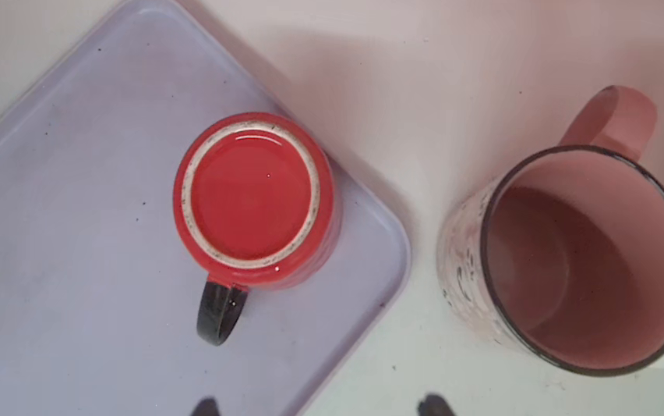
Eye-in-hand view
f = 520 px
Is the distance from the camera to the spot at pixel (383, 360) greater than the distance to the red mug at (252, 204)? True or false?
true
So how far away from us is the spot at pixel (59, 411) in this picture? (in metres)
It's about 0.335 m away.
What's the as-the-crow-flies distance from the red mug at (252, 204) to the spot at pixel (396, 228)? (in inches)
They're about 4.4 in apart.
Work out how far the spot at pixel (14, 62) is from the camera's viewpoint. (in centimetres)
About 36.7 cm.
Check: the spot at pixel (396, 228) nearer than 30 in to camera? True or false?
true
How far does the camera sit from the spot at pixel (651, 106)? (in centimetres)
It's about 24.2 cm away.
